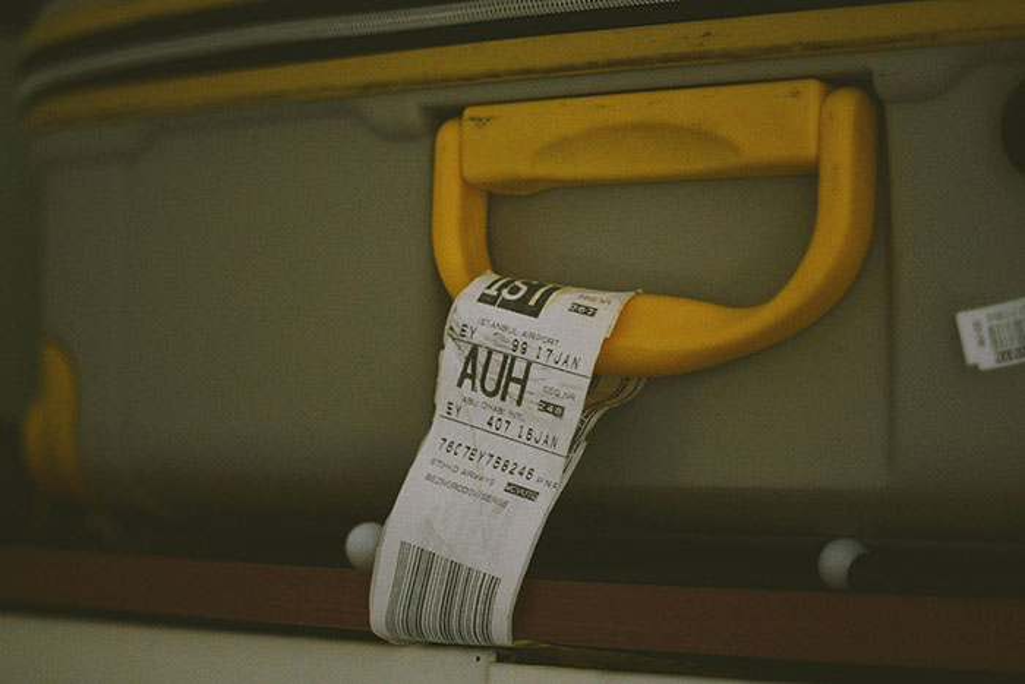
* **the barcode on tag at <440, 599> span across:** 3.9 cm
* **physical length of the plastic handle grip at <696, 155>:** 16.4 cm
* **the paper baggage tag at <494, 457> width estimate:** 5.4 cm
* **the paper baggage tag at <494, 457> to the plastic handle grip at <696, 155> straight line:** 13.9 cm
